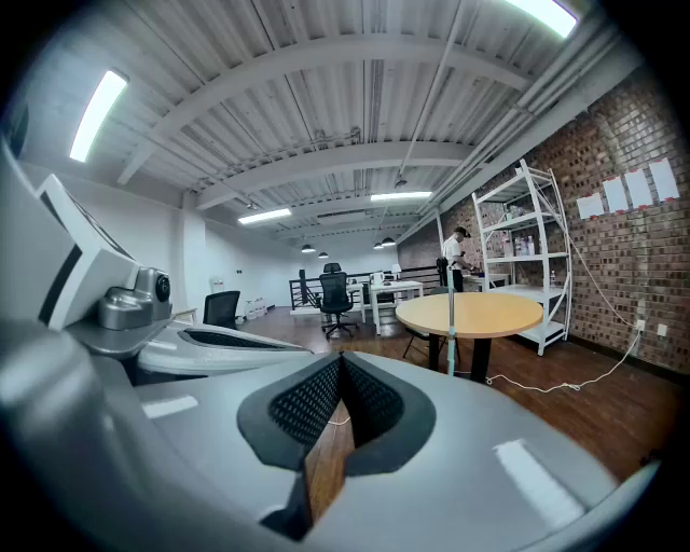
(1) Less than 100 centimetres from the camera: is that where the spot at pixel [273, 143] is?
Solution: No.
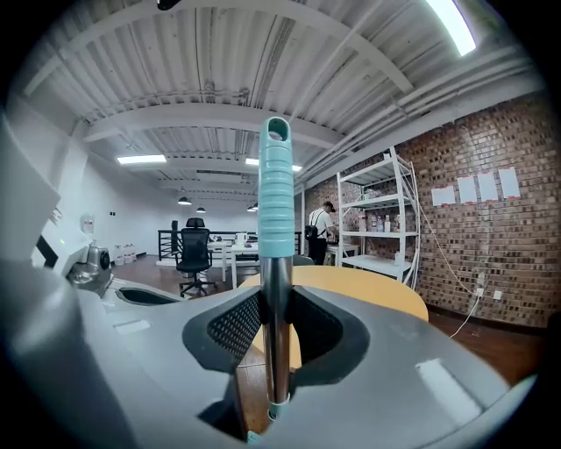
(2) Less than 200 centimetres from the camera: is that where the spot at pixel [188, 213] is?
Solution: No.
